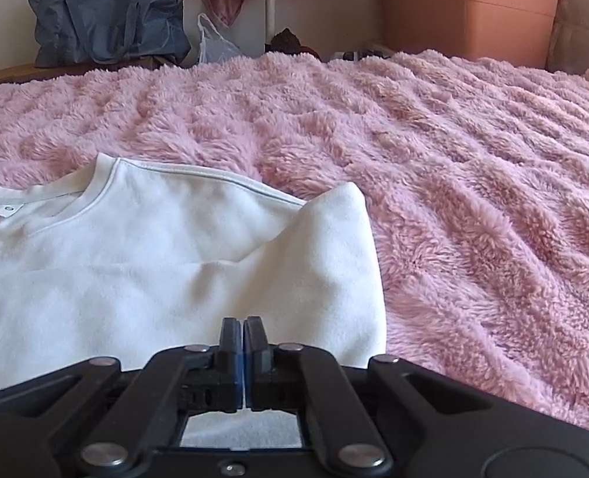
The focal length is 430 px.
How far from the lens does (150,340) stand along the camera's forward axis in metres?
0.222

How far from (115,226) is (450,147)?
0.339 meters

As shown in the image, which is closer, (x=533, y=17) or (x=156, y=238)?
(x=156, y=238)

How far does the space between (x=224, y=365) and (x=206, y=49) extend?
55.45 inches

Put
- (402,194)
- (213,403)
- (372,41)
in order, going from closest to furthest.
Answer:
(213,403)
(402,194)
(372,41)

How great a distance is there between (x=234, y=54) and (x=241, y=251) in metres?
1.256

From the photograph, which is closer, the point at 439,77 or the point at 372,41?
the point at 439,77

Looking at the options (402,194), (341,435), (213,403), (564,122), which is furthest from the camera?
(564,122)

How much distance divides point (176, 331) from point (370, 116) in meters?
0.386

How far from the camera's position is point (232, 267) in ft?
0.891

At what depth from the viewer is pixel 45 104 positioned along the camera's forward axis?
0.572 metres

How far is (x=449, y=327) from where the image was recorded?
0.234 m

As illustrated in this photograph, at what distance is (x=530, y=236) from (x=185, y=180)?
0.291 meters

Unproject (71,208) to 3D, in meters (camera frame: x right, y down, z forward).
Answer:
(-0.176, -0.024, 0.312)

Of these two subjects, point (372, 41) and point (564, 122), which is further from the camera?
point (372, 41)

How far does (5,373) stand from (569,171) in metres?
0.517

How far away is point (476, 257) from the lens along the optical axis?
297 mm

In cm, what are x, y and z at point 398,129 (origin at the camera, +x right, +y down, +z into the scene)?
(12.3, -12.6, 48.4)

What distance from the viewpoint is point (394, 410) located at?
76mm

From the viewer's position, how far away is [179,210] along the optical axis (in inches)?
12.58

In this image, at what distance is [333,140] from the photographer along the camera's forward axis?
16.80 inches

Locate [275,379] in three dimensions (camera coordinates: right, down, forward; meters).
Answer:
(-0.004, 0.033, 0.099)

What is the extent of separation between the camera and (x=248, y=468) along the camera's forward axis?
0.055 meters
